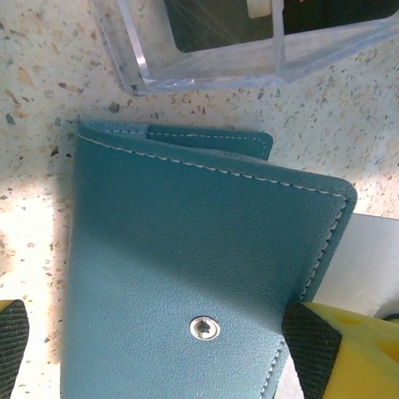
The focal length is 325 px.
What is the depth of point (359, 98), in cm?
16.2
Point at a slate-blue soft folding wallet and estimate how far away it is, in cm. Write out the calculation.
Pixel: (178, 249)
Endpoints: (69, 259), (323, 275)
Size in the image = sqrt((323 - 69)^2 + (275 - 259)^2) = 255 px
Real size: about 7.3 cm
Depth = focal length * real size / size in the image = 325 * 7.3 / 255 = 9.3 cm
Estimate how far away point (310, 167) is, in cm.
16.4
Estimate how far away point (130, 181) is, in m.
0.088
